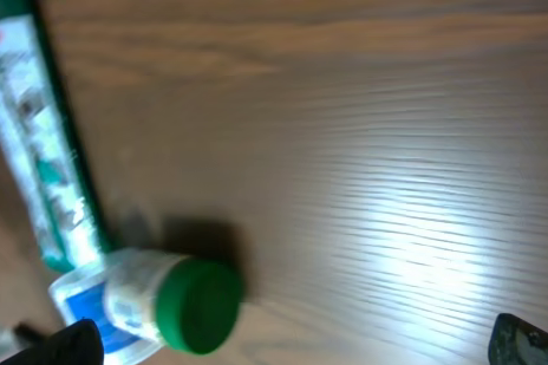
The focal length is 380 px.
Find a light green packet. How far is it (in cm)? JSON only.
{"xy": [2, 40], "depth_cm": 30.3}
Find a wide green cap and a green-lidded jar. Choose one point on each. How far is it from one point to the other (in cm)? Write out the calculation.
Wide green cap: at (200, 294), depth ~ 25.9 cm
Green-lidded jar: at (173, 293), depth ~ 25.3 cm
Offset across the image ~ 1.7 cm
Depth offset = 25.9 - 25.3 = 0.6 cm
Distance = sqrt(offset across the image**2 + depth offset**2) = sqrt(1.7**2 + 0.6**2) = 1.8 cm
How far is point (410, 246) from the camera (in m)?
0.20
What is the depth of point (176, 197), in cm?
29.3
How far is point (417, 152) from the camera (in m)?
0.18
